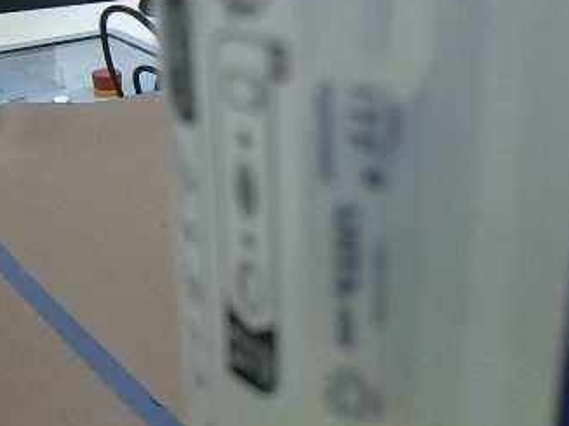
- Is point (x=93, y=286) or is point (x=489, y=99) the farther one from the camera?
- Point (x=93, y=286).
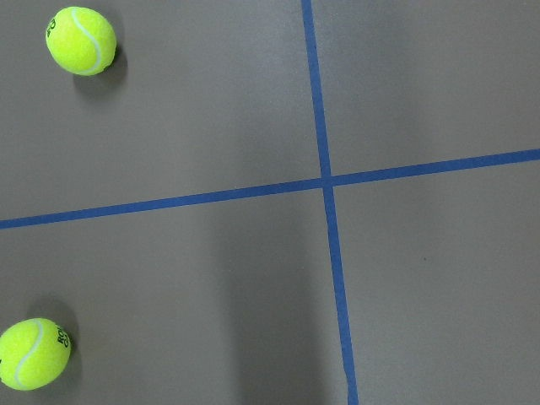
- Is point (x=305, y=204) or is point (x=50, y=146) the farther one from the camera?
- Point (x=50, y=146).
